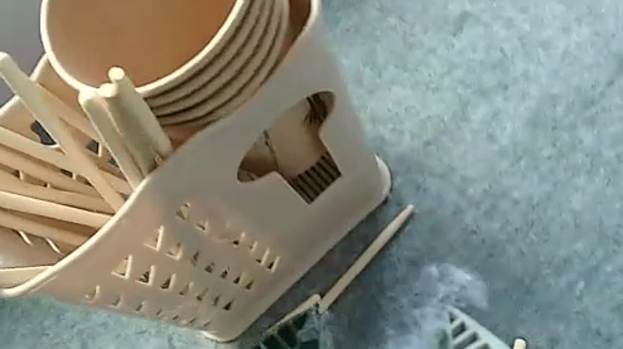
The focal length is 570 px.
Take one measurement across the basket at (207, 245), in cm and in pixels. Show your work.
Real size ~ 12.9 cm
Edge pixels: (57, 298), (339, 74)
Apparent size = sqrt((339 - 57)**2 + (298 - 74)**2) = 360 px
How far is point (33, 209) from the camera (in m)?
0.213
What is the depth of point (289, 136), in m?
0.228
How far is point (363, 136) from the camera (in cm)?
26.7
